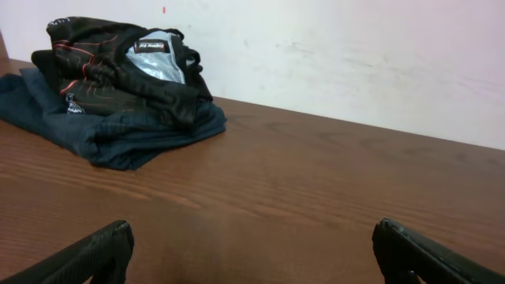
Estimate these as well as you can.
(1) How far does the TCP still need to travel forward to reach the level of the dark label? Roughly is fine.
Solution: ~351 mm
(2) Is the dark label right of the gripper or left of it?
Solution: left
